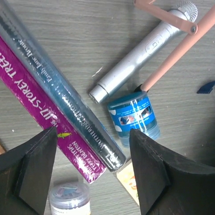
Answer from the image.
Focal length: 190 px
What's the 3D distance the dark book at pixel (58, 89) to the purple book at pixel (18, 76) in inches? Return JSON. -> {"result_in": 1.6}
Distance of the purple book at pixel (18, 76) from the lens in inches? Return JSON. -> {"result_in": 6.4}
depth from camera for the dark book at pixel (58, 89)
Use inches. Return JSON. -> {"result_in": 6.1}
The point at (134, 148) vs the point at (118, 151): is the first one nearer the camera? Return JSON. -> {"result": true}
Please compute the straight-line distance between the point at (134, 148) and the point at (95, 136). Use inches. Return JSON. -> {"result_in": 1.8}
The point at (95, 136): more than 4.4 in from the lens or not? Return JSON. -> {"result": true}
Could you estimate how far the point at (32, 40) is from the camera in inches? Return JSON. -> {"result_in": 5.9}
